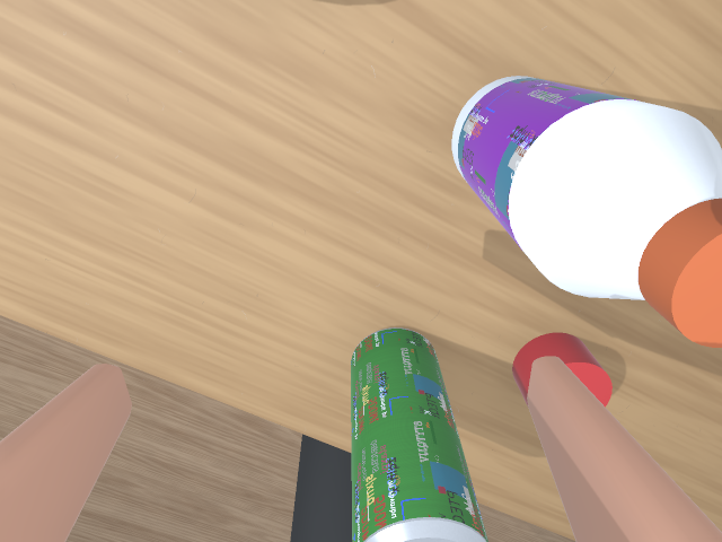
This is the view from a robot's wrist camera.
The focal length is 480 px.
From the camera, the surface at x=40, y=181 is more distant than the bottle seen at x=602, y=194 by 12.4cm.
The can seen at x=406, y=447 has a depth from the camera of 20.2cm.
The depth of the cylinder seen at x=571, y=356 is 27.3cm.
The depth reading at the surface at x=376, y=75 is 22.8cm.
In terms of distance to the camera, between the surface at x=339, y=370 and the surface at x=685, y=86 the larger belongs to the surface at x=339, y=370.
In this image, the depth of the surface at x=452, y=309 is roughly 28.6cm.
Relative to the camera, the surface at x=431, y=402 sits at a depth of 23.1cm.
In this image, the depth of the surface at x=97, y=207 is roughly 25.3cm.
